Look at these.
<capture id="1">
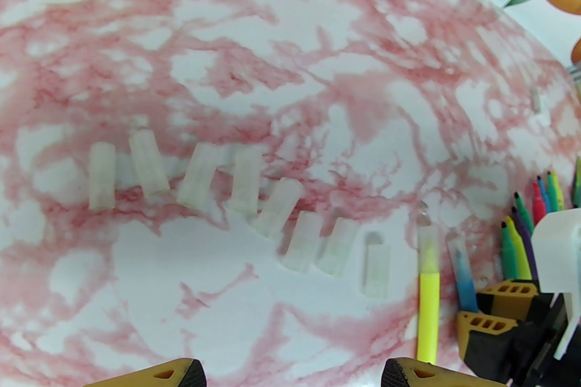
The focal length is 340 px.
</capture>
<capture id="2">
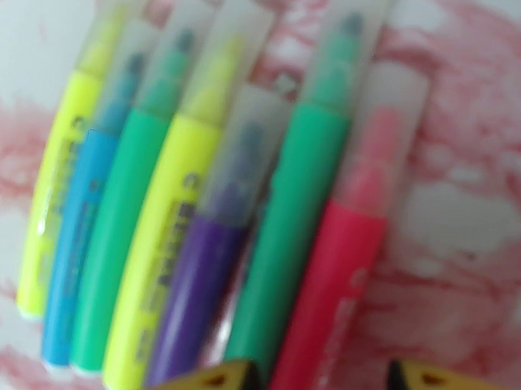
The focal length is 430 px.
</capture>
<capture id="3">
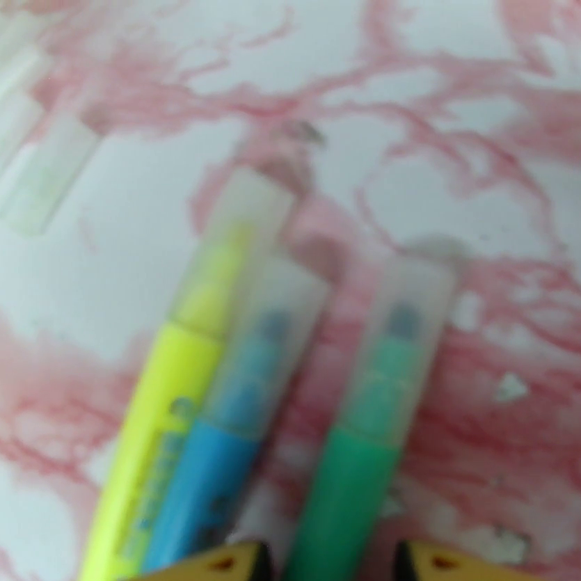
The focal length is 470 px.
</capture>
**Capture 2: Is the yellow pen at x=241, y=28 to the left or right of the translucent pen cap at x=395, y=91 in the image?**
left

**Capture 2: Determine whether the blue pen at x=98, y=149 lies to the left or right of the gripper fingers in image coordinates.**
left

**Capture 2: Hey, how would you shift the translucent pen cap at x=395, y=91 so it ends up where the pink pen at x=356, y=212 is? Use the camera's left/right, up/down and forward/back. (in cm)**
left 1.0 centimetres, down 2.9 centimetres, back 0.1 centimetres

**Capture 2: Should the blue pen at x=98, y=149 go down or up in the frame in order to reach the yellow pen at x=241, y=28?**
up

